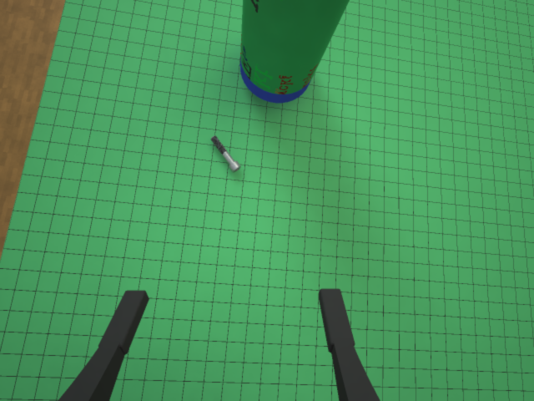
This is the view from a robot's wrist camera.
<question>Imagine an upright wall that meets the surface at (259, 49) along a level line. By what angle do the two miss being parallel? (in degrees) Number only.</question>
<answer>0</answer>
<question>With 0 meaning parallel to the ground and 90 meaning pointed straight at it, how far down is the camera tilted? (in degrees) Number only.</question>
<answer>78</answer>
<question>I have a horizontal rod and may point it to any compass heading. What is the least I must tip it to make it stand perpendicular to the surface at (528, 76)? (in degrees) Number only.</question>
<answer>90</answer>
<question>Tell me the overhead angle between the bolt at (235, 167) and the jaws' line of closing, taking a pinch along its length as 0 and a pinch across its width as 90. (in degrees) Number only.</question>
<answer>54</answer>
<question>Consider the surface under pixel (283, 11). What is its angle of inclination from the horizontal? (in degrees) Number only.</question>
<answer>90</answer>
